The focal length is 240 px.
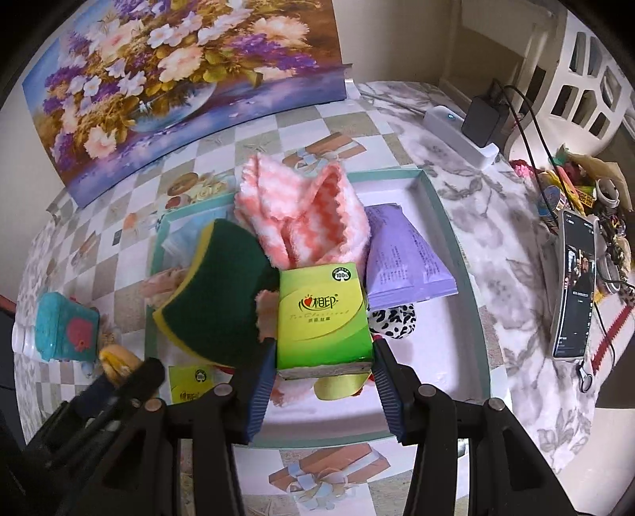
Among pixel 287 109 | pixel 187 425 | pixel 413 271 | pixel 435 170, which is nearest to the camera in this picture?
pixel 187 425

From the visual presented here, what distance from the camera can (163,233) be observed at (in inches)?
8.99

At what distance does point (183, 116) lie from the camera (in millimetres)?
281

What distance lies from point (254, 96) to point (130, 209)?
0.27m

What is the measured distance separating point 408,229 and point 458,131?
0.740 ft

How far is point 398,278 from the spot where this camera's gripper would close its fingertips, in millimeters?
59

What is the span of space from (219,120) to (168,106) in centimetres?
9.7

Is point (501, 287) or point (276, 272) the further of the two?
point (501, 287)

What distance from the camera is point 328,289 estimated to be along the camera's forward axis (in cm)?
13.3

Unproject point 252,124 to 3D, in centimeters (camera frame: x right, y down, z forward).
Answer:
(-11.0, -24.4, 31.7)

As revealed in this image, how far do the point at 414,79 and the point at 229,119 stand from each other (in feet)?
1.26

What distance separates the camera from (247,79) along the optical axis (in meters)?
0.27

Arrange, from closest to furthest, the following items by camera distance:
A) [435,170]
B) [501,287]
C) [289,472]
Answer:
[289,472] < [501,287] < [435,170]

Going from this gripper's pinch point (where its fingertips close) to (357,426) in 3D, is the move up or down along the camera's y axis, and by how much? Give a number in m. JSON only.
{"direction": "down", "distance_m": 0.084}

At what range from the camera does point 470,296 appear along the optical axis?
17.7 cm

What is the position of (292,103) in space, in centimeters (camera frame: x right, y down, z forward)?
(-4.7, -28.3, 31.5)

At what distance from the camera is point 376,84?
34.6 cm

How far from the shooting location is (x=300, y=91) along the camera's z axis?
30.1 cm

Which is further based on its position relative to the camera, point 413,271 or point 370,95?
point 370,95

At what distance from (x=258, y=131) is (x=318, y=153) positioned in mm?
115

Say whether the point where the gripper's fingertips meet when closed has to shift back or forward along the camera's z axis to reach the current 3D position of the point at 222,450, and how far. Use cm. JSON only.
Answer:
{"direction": "back", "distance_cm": 7.9}

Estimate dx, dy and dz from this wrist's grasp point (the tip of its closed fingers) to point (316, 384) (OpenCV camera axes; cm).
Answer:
(-0.5, 3.4, 2.3)

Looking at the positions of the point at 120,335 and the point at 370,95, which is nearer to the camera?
the point at 120,335

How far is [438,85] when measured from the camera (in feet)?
1.15

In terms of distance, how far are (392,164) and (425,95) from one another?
0.24 metres

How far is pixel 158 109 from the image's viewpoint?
0.835 feet

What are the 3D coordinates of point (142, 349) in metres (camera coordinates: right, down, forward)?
(-0.200, 0.078, 0.210)
